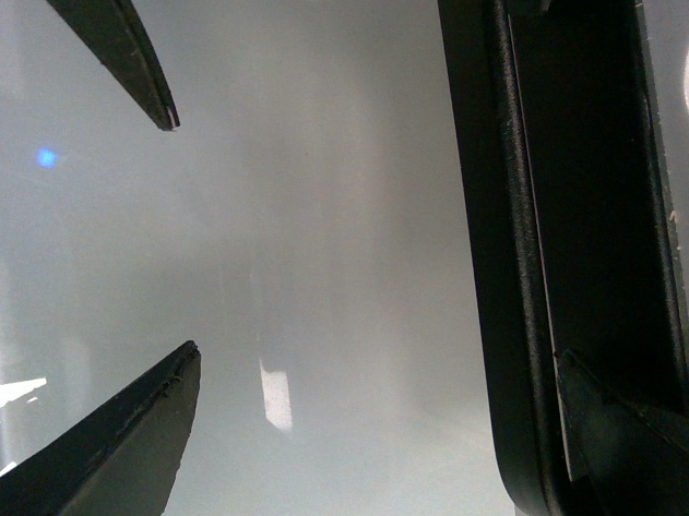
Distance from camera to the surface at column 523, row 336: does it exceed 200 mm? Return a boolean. False
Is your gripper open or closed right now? My gripper is open, with its dark fingers spread apart.
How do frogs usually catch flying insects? Frogs usually catch insects by flicking out their sticky tongues.
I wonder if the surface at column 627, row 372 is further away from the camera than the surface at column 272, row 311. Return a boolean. False
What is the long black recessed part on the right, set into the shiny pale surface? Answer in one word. Handle
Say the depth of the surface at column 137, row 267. Approximately 202 mm.
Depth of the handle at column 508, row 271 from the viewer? That's 85 mm.
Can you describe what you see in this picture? A shiny pale grey surface with faint reflections fills most of the view, with a long black recessed fitting on the right and dark gripper fingers reaching in from the left.
